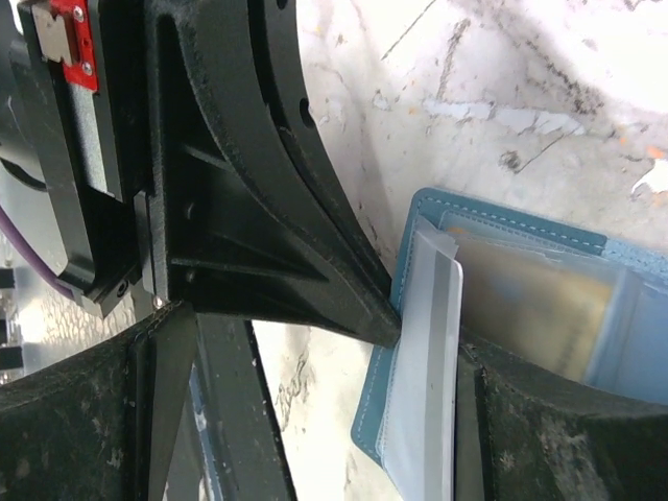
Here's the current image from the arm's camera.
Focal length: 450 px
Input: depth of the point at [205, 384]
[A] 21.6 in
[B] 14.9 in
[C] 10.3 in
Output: [C]
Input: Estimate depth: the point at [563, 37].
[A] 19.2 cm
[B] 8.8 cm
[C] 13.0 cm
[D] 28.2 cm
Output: [C]
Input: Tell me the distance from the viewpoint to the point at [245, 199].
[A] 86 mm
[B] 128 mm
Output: [B]
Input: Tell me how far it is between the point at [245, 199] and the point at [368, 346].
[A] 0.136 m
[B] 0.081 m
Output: [B]
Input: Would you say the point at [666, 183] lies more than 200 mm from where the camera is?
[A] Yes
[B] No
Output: [B]
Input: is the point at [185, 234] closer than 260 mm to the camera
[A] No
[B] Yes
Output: [B]
